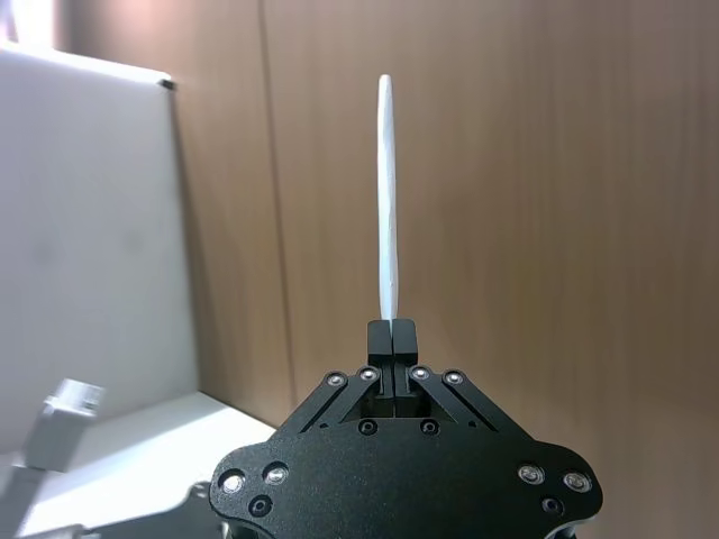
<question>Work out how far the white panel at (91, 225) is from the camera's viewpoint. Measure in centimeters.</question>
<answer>Looks like 77.1cm.</answer>
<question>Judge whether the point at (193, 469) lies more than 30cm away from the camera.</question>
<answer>Yes</answer>
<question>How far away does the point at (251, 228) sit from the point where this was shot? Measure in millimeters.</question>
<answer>It's about 723mm away.</answer>
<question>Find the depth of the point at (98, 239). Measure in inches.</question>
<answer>I'd say 30.8in.</answer>
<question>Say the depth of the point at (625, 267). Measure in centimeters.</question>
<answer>35.4cm, roughly.</answer>
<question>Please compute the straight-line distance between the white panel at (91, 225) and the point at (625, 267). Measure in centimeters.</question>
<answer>They're about 80.8cm apart.</answer>
